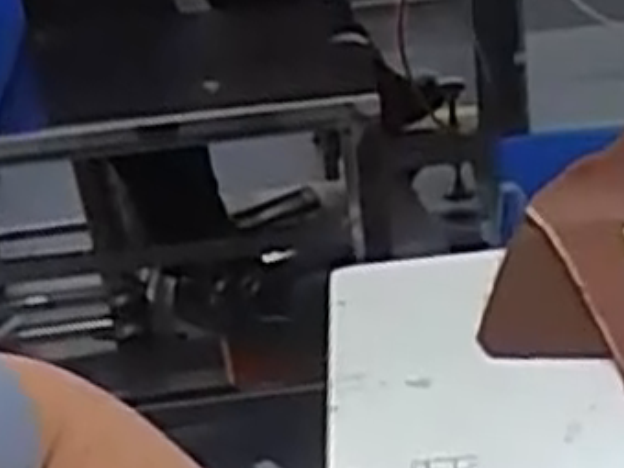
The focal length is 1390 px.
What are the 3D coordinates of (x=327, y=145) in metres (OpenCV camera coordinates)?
(0.028, -0.155, 2.440)

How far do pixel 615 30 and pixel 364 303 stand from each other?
1137 millimetres

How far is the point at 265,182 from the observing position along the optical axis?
259.0cm

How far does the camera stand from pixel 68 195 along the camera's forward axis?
2.07 metres

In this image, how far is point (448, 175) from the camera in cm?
244.5

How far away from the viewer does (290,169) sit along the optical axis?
2541mm

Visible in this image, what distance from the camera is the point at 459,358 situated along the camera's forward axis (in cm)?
51.9

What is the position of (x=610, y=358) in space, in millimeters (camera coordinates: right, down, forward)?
(107, 45, 493)

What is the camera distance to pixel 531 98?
1.92 m

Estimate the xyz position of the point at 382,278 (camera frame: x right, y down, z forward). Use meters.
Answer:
(0.030, 0.019, 0.591)

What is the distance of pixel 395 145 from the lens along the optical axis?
95.13 inches

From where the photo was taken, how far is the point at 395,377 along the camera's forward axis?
511 mm

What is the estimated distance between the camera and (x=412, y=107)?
2.24 metres
